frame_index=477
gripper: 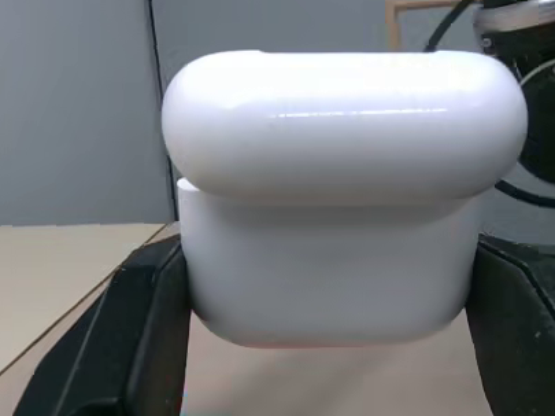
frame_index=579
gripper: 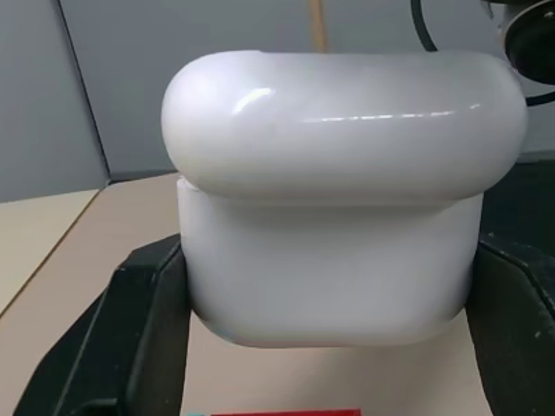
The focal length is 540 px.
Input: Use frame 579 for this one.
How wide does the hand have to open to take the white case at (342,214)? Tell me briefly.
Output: Roughly 4.7 cm.
